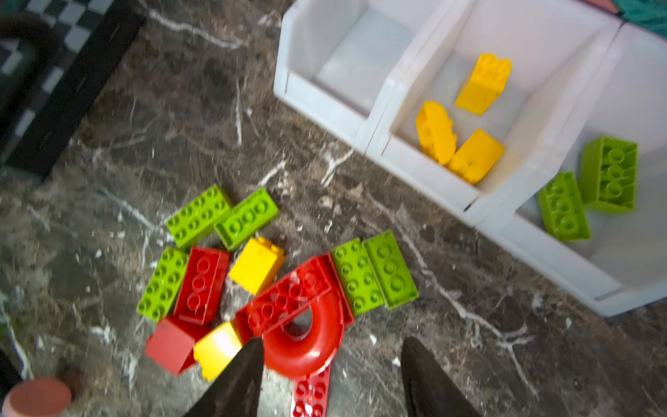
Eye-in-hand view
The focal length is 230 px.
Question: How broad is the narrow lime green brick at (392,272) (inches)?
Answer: 1.2 in

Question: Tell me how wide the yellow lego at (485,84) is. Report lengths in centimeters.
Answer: 3.4 cm wide.

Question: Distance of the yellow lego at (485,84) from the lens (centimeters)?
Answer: Roughly 22.6 cm from the viewpoint.

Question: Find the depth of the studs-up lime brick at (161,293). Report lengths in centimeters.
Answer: The studs-up lime brick at (161,293) sits about 22.8 cm away.

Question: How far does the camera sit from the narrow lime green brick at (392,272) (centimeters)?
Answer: It's roughly 22.6 cm from the lens.

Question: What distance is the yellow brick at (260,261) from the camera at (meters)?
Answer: I'd estimate 0.219 m.

